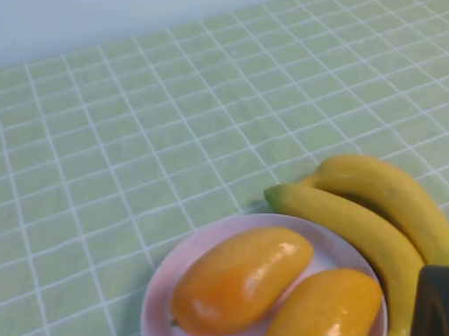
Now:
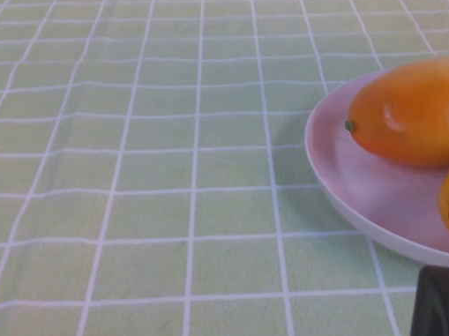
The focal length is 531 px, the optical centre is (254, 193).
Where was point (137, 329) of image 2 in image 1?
out of view
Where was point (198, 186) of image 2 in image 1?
out of view
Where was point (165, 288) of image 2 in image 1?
out of view
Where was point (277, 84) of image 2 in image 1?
[106, 264]
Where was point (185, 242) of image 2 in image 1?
out of view
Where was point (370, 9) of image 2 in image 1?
[164, 144]
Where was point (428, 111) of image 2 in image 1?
[226, 307]
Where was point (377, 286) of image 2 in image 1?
out of view
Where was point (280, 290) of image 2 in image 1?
out of view
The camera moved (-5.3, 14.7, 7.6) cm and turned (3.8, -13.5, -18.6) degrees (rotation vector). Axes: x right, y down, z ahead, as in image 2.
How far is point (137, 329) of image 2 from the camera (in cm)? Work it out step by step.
In image 1: out of view, so can't triangulate
Depth ≈ 24.5 cm
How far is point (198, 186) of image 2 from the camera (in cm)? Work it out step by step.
In image 1: out of view, so can't triangulate
Depth ≈ 31.6 cm
